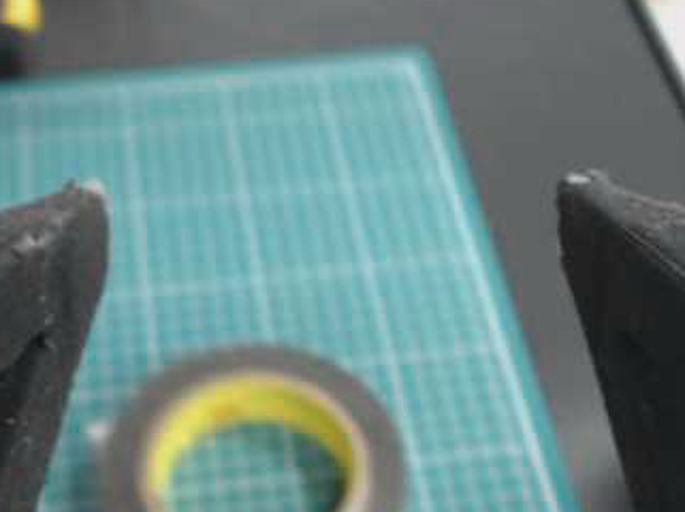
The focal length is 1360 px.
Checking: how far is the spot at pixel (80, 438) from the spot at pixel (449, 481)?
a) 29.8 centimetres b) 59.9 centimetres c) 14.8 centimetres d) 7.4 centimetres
c)

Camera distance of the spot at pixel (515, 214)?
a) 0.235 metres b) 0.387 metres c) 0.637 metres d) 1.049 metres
c)

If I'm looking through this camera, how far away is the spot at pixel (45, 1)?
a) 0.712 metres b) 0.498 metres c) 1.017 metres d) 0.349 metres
a)

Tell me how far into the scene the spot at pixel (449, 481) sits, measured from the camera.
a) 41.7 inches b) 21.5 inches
b)

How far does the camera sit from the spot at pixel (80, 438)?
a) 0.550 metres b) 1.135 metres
a)

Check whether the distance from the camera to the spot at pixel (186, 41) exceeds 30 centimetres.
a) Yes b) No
a)

